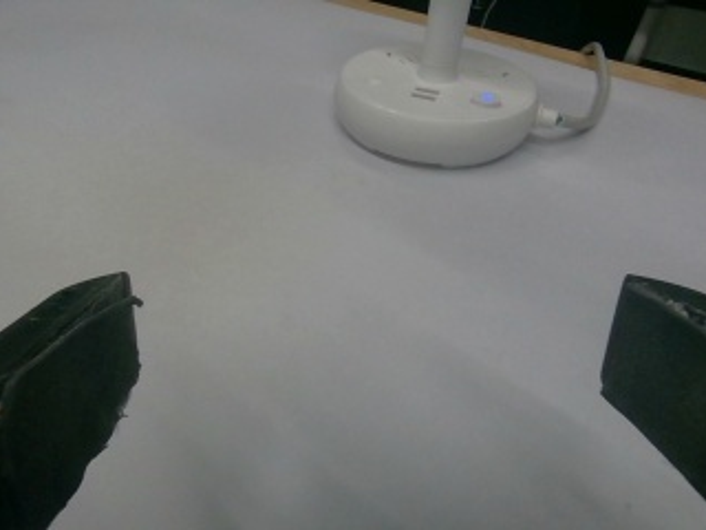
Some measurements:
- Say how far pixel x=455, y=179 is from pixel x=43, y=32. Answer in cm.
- 38.3 cm
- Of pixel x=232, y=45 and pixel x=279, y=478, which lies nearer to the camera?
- Pixel x=279, y=478
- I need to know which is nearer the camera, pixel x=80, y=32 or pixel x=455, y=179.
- Pixel x=455, y=179
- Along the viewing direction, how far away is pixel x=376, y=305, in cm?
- 19.1 cm
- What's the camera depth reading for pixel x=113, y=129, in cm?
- 28.1 cm
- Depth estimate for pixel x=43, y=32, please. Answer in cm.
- 39.4 cm
